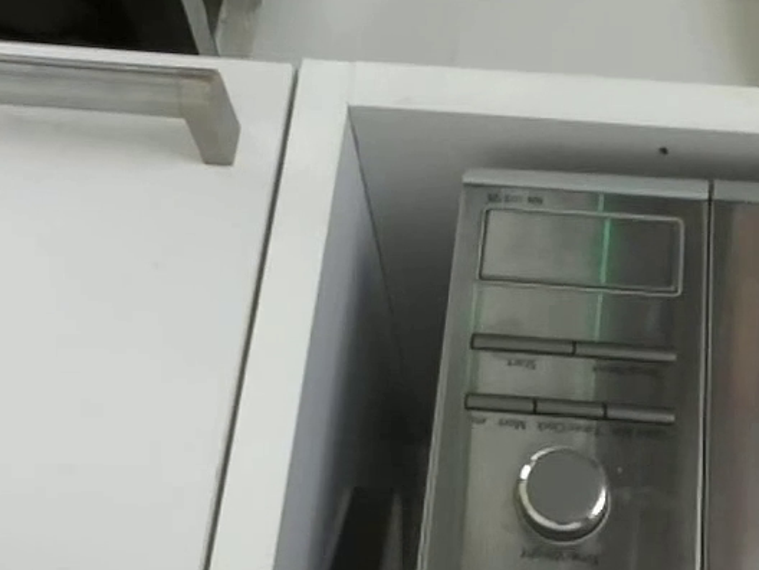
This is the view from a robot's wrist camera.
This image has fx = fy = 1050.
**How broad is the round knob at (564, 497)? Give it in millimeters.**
Around 27mm.

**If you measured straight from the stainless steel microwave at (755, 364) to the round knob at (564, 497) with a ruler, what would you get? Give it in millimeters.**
Around 80mm.

